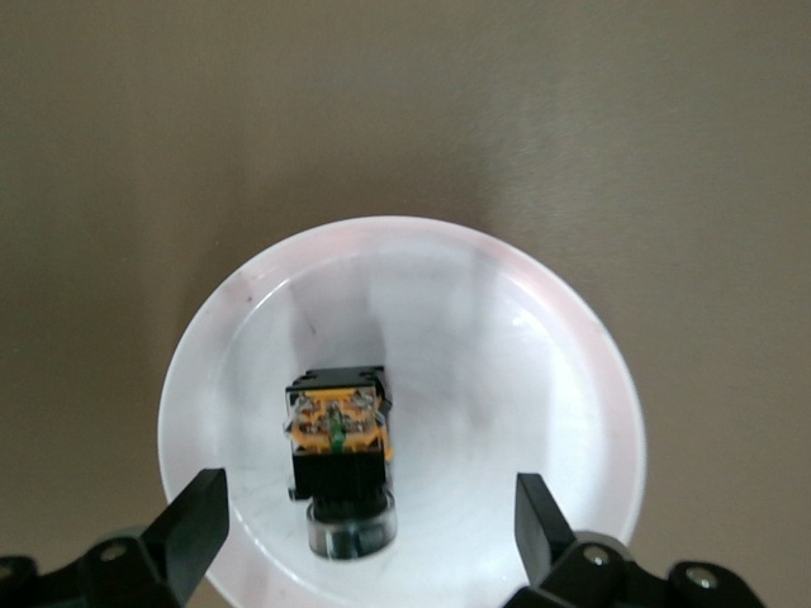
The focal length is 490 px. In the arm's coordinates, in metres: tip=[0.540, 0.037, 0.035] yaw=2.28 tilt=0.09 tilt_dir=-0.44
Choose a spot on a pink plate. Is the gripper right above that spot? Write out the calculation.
Pink plate: pixel (507, 380)
Spot straight below the gripper: (380, 467)
Gap right in the picture ≈ 0.048 m
Gap up in the picture ≈ 0.025 m
Picture right, in the arm's axes = (cos(yaw), sin(yaw)) = (cos(2.28), sin(2.28)) = (-0.651, 0.759)
Picture up, in the arm's axes = (-sin(yaw), cos(yaw)) = (-0.759, -0.651)
Move = gap right × picture right + gap up × picture up = 0.048 × (-0.651, 0.759) + 0.025 × (-0.759, -0.651) = (-0.050, 0.020) m
Target = tip + move = (0.540, 0.037) + (-0.050, 0.020) = (0.490, 0.057) m
Length of the move = √((-0.050)² + 0.020²) = 0.054 m
Lined up (within 0.02 m)? 0.054 ≥ 0.02, so no
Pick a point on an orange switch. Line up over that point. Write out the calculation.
Orange switch: pixel (337, 437)
Spot straight below the gripper: (380, 467)
Gap right in the picture ≈ -0.015 m
Gap up in the picture ≈ 0.010 m
Picture right, in the arm's axes = (cos(yaw), sin(yaw)) = (cos(2.28), sin(2.28)) = (-0.651, 0.759)
Picture up, in the arm's axes = (-sin(yaw), cos(yaw)) = (-0.759, -0.651)
Move = gap right × picture right + gap up × picture up = -0.015 × (-0.651, 0.759) + 0.010 × (-0.759, -0.651) = (0.002, -0.018) m
Target = tip + move = (0.540, 0.037) + (0.002, -0.018) = (0.542, 0.019) m
Length of the move = √(0.002² + (-0.018)²) = 0.018 m
Lined up before moving (within 0.02 m)? 0.018 < 0.02, so yes
